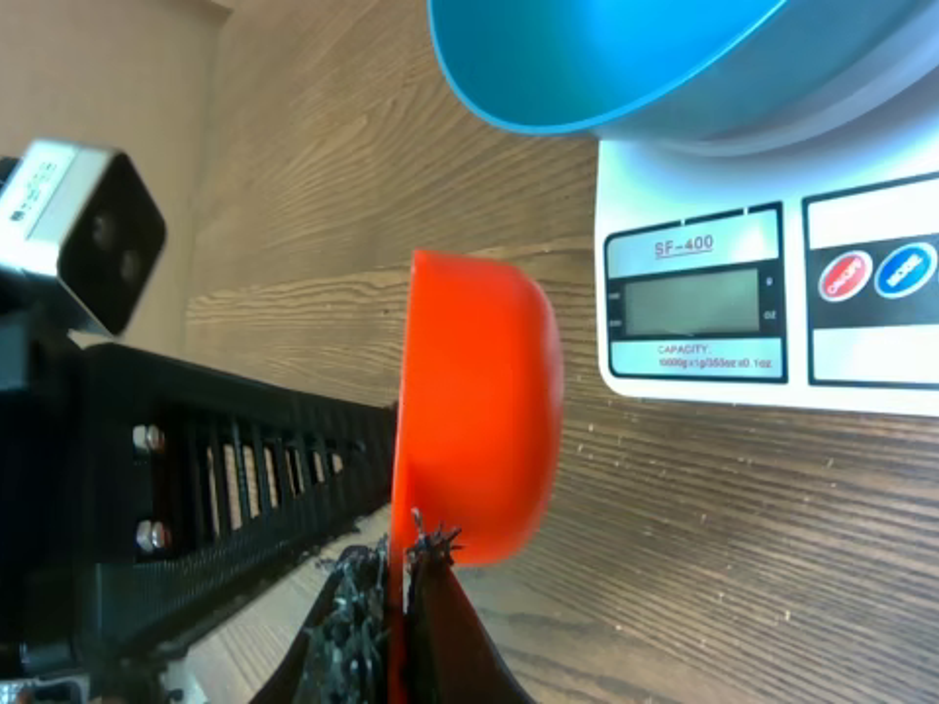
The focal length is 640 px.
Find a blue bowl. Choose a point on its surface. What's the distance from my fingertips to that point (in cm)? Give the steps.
Where the fingertips would meet: at (408, 582), depth ~ 9.5 cm
Blue bowl: at (730, 67), depth ~ 13.1 cm
Ahead = object depth - fingertip depth = 13.1 - 9.5 = 3.6 cm
Right of the fingertips ~ 6.7 cm
Down from the fingertips ~ -9.4 cm
Total distance = sqrt(ahead**2 + right**2 + down**2) = sqrt(3.6**2 + 6.7**2 + (-9.4)**2) = 12.1 cm
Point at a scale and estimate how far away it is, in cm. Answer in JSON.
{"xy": [820, 261], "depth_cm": 18.4}
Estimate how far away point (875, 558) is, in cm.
18.3
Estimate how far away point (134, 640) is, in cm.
12.2
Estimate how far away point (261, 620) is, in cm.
54.4
